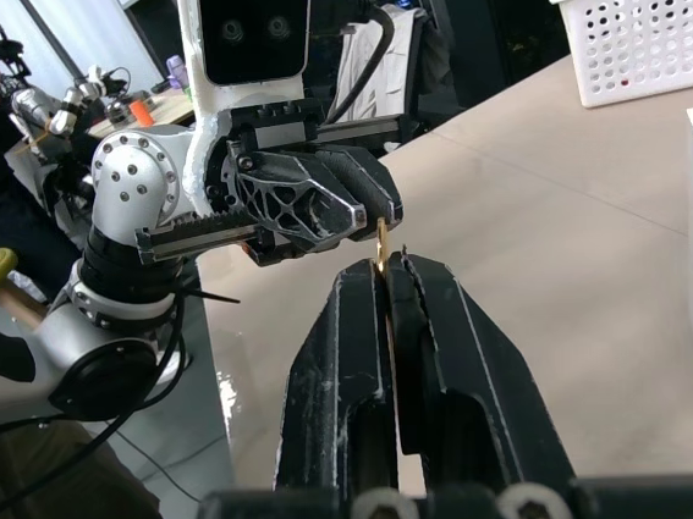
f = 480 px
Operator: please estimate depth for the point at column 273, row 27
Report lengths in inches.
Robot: 7.2 in
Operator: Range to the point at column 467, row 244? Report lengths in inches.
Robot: 17.8 in
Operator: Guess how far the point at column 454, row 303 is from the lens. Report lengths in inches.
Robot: 3.0 in
